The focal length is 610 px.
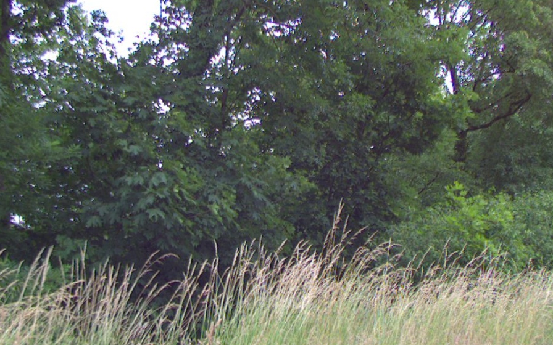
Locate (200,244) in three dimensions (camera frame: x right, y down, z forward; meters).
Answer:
(-1.25, 1.13, 9.86)

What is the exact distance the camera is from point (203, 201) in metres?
8.26

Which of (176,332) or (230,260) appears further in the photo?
(176,332)

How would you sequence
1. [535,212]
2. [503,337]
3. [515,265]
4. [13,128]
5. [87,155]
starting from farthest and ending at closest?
[535,212], [515,265], [87,155], [13,128], [503,337]

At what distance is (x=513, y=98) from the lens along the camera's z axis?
2204cm

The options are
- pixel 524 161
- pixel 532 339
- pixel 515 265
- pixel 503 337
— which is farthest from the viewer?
pixel 524 161

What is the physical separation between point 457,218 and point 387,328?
3775mm

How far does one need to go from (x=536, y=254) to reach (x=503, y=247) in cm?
197

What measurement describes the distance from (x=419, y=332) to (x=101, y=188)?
6221mm

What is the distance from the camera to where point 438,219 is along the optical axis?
1124 cm

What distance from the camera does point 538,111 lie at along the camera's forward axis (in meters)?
22.9

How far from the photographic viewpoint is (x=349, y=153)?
1215 centimetres

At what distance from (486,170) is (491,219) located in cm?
999

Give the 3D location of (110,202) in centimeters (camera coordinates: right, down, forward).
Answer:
(-227, 39, 820)

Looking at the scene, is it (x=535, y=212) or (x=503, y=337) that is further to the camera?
(x=535, y=212)

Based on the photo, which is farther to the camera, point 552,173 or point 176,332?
point 552,173

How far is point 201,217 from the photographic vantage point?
853 cm

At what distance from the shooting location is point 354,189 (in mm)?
12681

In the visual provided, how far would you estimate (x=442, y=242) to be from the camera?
364 inches

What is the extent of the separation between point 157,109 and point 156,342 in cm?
417

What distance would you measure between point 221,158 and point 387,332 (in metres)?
4.54

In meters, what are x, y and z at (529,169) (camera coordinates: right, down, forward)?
(7.54, -0.03, 19.25)

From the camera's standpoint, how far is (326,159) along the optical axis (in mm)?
12289
